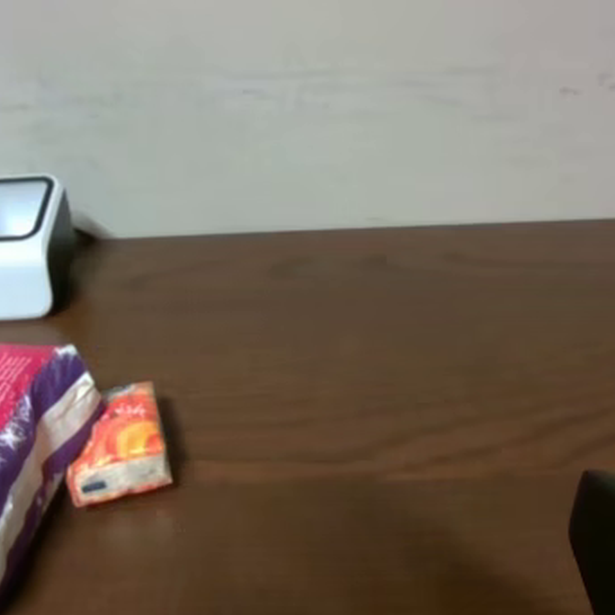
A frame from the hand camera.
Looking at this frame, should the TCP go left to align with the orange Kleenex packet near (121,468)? yes
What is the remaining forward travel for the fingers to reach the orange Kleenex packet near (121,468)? approximately 6.5 in
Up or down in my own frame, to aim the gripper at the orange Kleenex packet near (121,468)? down
